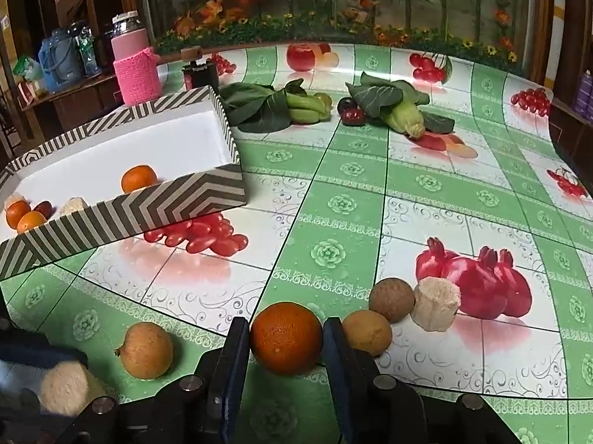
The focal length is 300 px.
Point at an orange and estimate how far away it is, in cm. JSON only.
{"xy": [286, 338], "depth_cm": 11.2}
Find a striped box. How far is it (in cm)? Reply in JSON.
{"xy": [183, 204], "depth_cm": 19.6}
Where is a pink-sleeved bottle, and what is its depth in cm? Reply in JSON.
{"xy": [135, 65], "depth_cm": 39.8}
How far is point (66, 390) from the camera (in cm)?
9.5
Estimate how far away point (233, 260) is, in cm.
18.0
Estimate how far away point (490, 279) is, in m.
0.156
